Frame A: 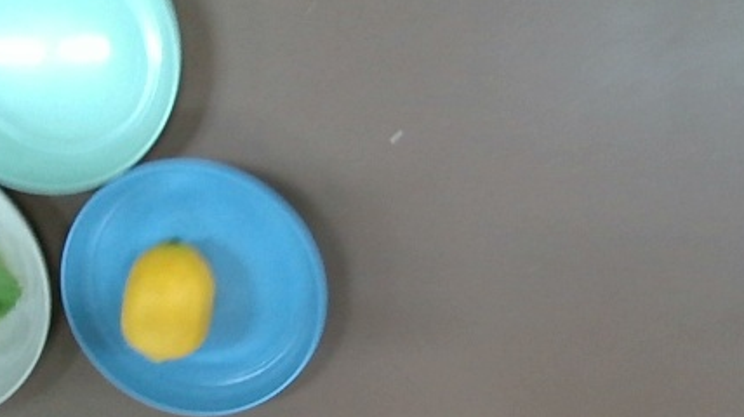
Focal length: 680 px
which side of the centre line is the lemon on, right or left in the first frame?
Left.

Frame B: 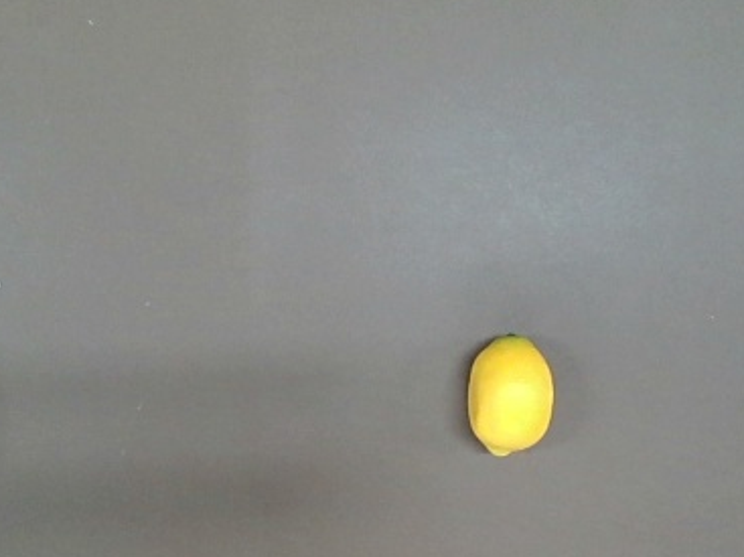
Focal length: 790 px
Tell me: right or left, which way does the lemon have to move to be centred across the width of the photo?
Left.

